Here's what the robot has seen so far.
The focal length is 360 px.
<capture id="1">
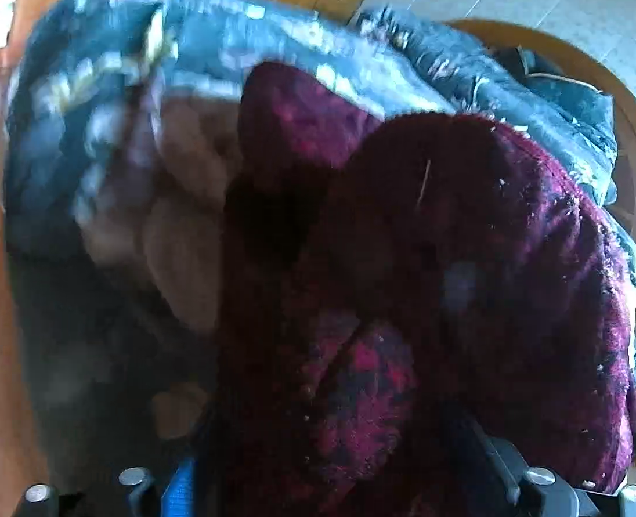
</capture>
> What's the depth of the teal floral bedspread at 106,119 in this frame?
22.1 centimetres.
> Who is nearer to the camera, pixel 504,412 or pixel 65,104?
Pixel 504,412.
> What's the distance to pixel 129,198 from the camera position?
18.2 centimetres.
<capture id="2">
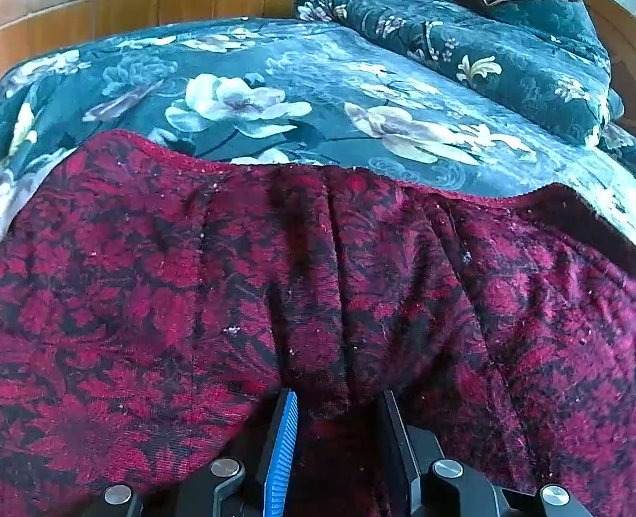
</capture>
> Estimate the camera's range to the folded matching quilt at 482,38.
81.4 centimetres.
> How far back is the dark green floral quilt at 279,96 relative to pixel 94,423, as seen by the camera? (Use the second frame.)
36.9 centimetres.
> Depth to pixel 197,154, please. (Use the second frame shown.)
31.2 centimetres.
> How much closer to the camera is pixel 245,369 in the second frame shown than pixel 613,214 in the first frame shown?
116.4 centimetres.
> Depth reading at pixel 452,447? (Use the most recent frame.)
10.0 centimetres.
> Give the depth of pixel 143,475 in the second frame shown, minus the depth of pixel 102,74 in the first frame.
-17.5 centimetres.
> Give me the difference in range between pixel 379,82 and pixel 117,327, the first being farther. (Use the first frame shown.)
58.5 centimetres.
